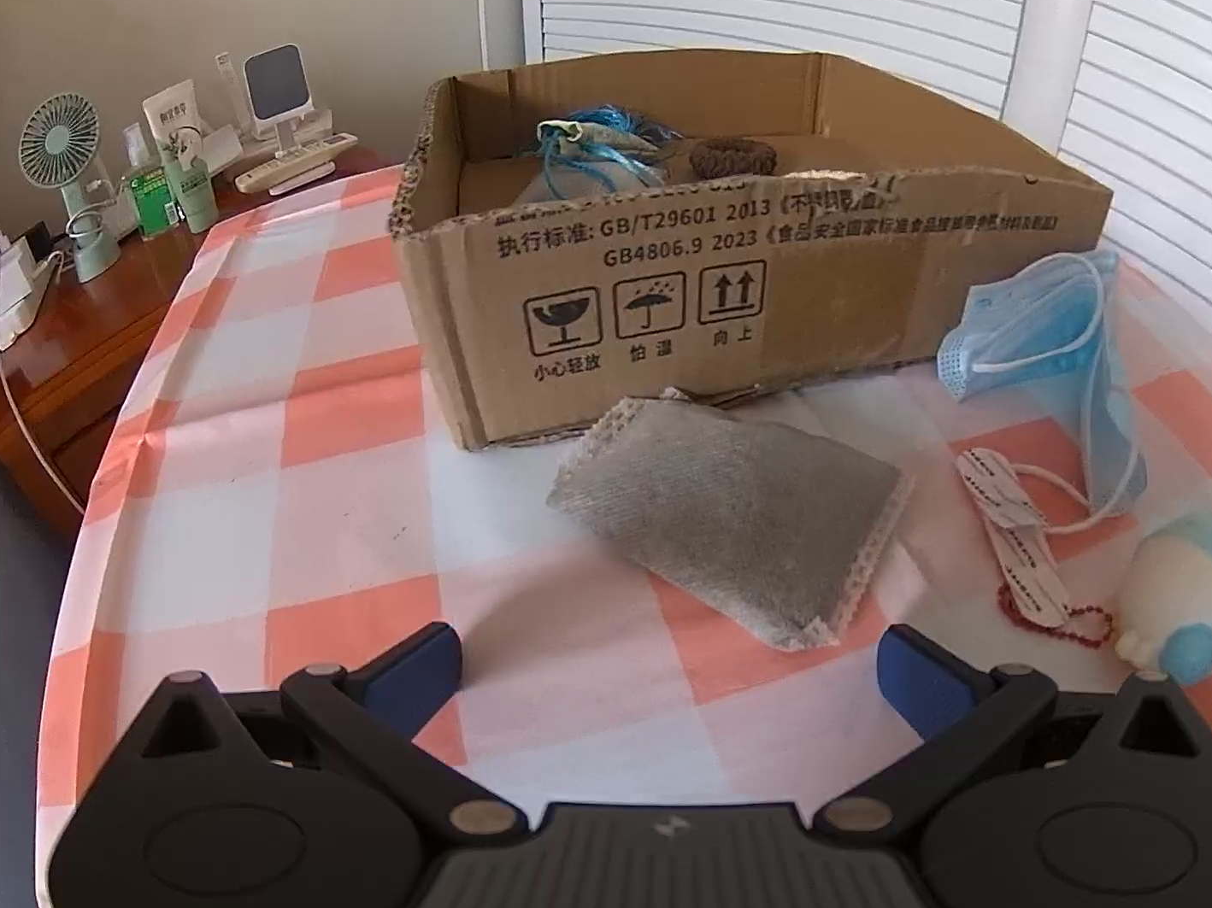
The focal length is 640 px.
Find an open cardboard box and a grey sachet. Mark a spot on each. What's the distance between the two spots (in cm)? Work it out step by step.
Open cardboard box: pixel (762, 282), depth: about 17.6 cm
Grey sachet: pixel (728, 521), depth: about 15.8 cm
Gap in the image plane: about 6.8 cm
Depth gap = 17.6 - 15.8 = 1.8 cm
Distance = sqrt(gap in the image plane^2 + depth gap^2) = sqrt(6.8^2 + 1.8^2) = 7.0 cm
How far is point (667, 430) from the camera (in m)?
0.178
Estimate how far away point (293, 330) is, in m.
0.243
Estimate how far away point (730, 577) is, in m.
0.152
